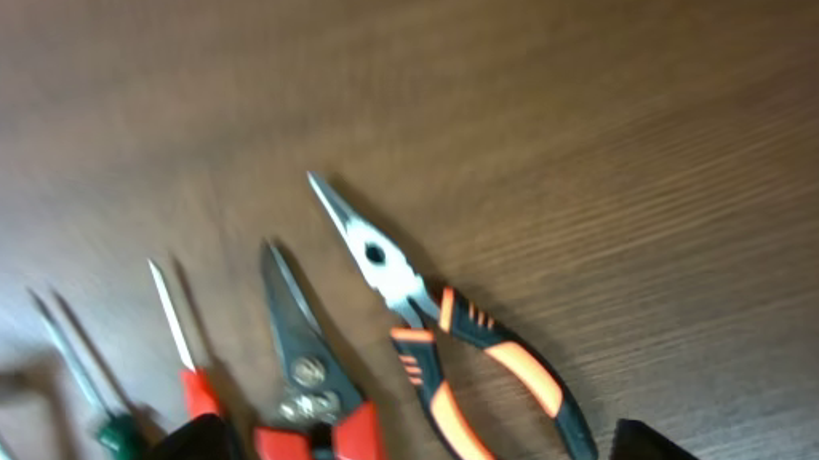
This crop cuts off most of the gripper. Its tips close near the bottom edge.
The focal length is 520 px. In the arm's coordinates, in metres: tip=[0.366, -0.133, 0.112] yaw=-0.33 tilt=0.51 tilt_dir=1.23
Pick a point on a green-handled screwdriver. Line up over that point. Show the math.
Green-handled screwdriver: at (120, 436)
Where the gripper would land: (418, 362)
Offset right in the image ≈ -0.124 m
Offset up in the image ≈ -0.033 m
Image right, in the arm's axes = (cos(yaw), sin(yaw)) = (cos(-0.33), sin(-0.33)) = (0.946, -0.324)
Image up, in the arm's axes = (-sin(yaw), cos(yaw)) = (0.324, 0.946)
Move = offset right * image right + offset up * image up = -0.124 * (0.946, -0.324) + (-0.033) * (0.324, 0.946) = (-0.128, 0.009) m
Goal = tip + move = (0.366, -0.133) + (-0.128, 0.009) = (0.238, -0.124) m
Length of the move = sqrt((-0.128)^2 + 0.009^2) = 0.128 m
Lined up before moving (within 0.02 m)? 0.128 >= 0.02, so no
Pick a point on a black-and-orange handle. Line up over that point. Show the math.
Black-and-orange handle: at (464, 320)
Where the gripper would land: (418, 362)
Offset right in the image ≈ 0.018 m
Offset up in the image ≈ 0.017 m
Image right, in the arm's axes = (cos(yaw), sin(yaw)) = (cos(-0.33), sin(-0.33)) = (0.946, -0.324)
Image up, in the arm's axes = (-sin(yaw), cos(yaw)) = (0.324, 0.946)
Move = offset right * image right + offset up * image up = 0.018 * (0.946, -0.324) + 0.017 * (0.324, 0.946) = (0.023, 0.010) m
Goal = tip + move = (0.366, -0.133) + (0.023, 0.010) = (0.389, -0.123) m
Length of the move = sqrt(0.023^2 + 0.010^2) = 0.025 m
Lined up before moving (within 0.02 m)? 0.025 >= 0.02, so no
